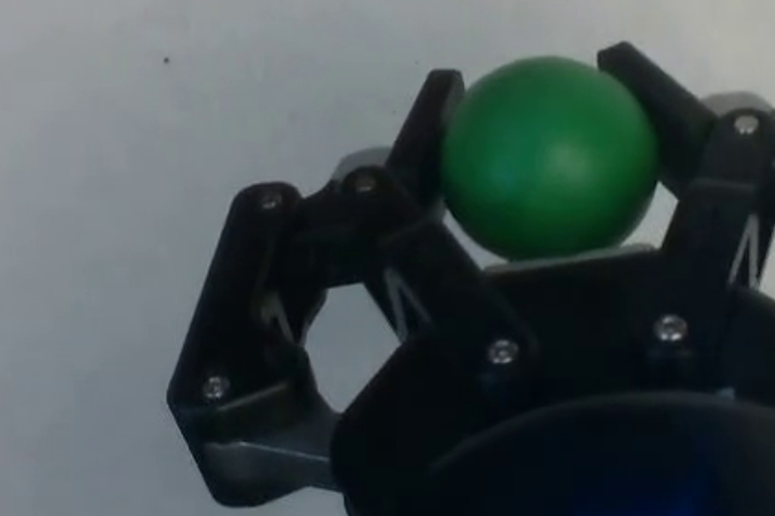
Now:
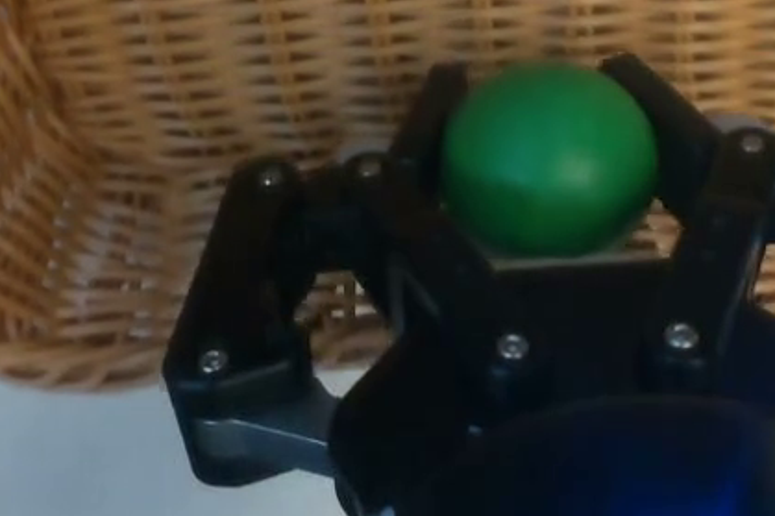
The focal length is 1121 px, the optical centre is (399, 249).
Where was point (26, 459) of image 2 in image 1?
out of view
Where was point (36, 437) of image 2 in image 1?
out of view
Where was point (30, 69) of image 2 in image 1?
out of view
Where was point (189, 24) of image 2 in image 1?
out of view
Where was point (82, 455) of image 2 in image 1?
out of view
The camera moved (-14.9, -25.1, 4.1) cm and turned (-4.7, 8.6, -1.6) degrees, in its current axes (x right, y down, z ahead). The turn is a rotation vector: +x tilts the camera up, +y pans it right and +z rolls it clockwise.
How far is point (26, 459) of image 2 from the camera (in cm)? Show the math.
Match in image 1: out of view, so can't triangulate
Estimated depth ≈ 36.5 cm
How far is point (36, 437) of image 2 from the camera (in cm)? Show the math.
Match in image 1: out of view, so can't triangulate
Estimated depth ≈ 36.0 cm
